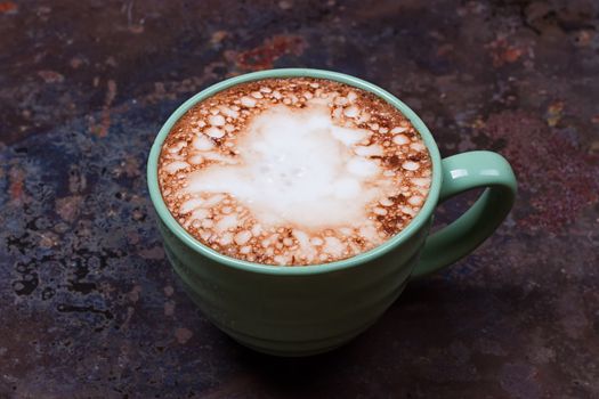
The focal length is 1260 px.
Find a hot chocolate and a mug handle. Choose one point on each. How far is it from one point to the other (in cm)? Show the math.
Hot chocolate: at (293, 171), depth ~ 45.2 cm
Mug handle: at (476, 214), depth ~ 48.3 cm
Gap across the image ~ 7.2 cm
Depth gap = 48.3 - 45.2 = 3.1 cm
Distance = sqrt(gap across the image**2 + depth gap**2) = sqrt(7.2**2 + 3.1**2) = 7.8 cm
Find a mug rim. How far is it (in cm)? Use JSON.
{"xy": [305, 267], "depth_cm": 42.0}
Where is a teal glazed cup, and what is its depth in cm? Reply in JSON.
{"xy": [332, 284], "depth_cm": 42.6}
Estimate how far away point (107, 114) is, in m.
0.59
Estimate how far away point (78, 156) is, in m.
0.57
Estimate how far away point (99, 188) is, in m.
0.55
